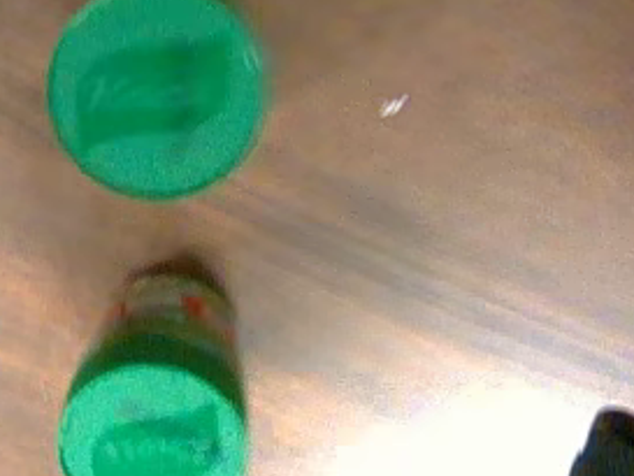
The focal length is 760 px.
Prompt: Any idea how far the spot at pixel (x=449, y=249) is from the spot at pixel (x=249, y=12)?
(A) 34.1 centimetres (B) 7.9 centimetres (C) 12.9 centimetres (D) 21.0 centimetres
Response: C

Prompt: Depth of the spot at pixel (x=249, y=12) from the viewer?
(A) 43.5 centimetres (B) 29.0 centimetres
Response: B

Prompt: Which object, the spot at pixel (x=140, y=458) or the spot at pixel (x=330, y=221), has more distance to the camera?
(A) the spot at pixel (x=140, y=458) (B) the spot at pixel (x=330, y=221)
Response: B

Prompt: What's the depth of the spot at pixel (x=349, y=233) in this frame?
(A) 68.2 centimetres (B) 32.4 centimetres (C) 301.9 centimetres (D) 143.5 centimetres
Response: B

Prompt: How far does the spot at pixel (x=481, y=335) lie from the point of view of this shot?
(A) 66.2 centimetres (B) 126.6 centimetres (C) 34.6 centimetres (D) 242.0 centimetres
Response: C

